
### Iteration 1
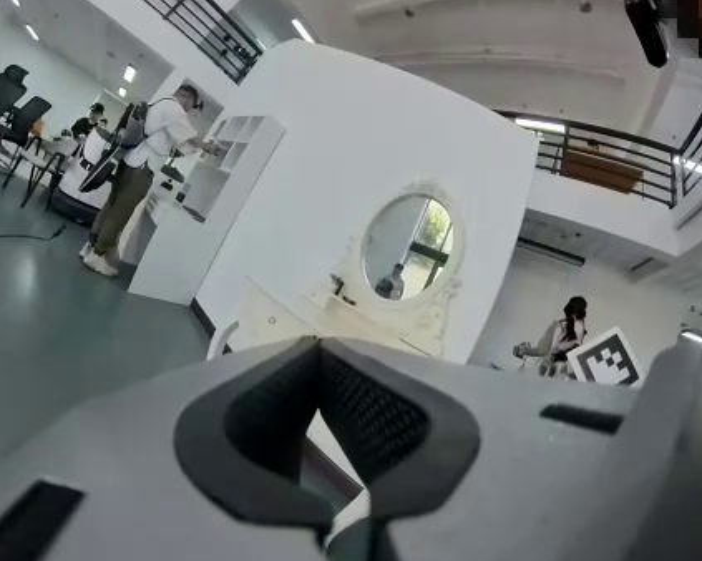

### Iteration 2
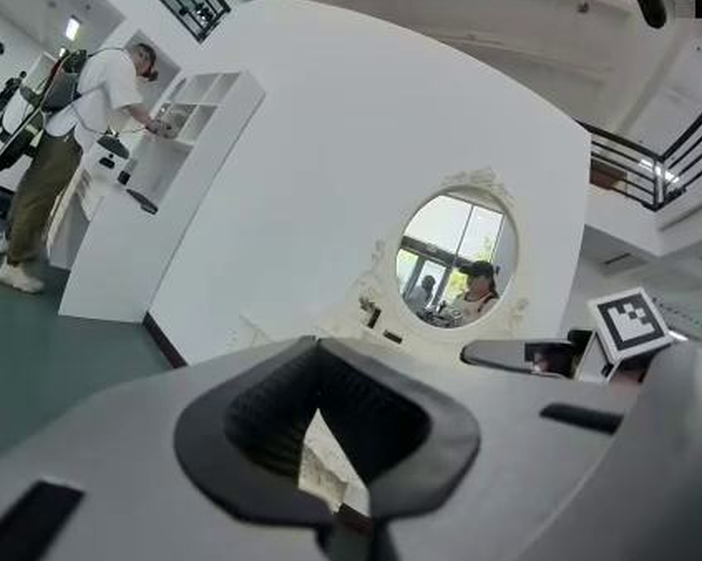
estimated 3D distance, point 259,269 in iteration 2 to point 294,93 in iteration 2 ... 1.20 m
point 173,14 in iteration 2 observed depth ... 1.46 m
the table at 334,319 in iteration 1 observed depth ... 1.32 m
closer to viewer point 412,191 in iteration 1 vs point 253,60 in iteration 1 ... point 412,191 in iteration 1
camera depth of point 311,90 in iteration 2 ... 1.30 m
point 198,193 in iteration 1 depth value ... 2.16 m
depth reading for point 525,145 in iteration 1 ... 1.09 m
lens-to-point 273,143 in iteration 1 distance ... 1.98 m
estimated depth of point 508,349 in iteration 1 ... 2.98 m
